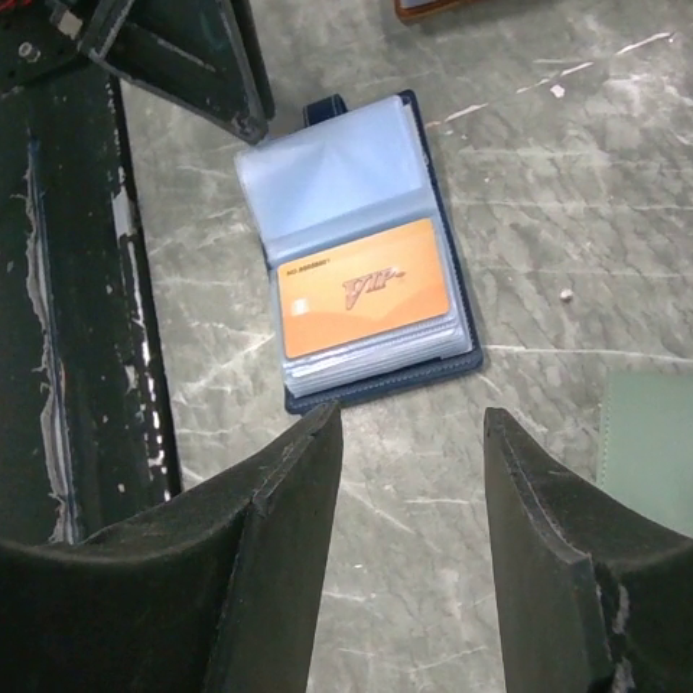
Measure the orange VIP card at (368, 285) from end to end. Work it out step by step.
True size ≈ 8.6 cm
Edges: (282, 311), (441, 264)
Size in pixels = √((441 - 282)² + (311 - 264)²) = 166 px
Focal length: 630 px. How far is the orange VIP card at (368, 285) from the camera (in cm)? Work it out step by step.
Distance from the camera = focal length · true size / size in pixels = 630 · 8.6 / 166 = 32.6 cm
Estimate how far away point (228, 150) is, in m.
0.375
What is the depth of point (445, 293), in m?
0.300
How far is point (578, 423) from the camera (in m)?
0.295
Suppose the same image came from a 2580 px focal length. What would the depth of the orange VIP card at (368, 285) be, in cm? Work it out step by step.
Distance from the camera = focal length · true size / size in pixels = 2580 · 8.6 / 166 = 133.7 cm
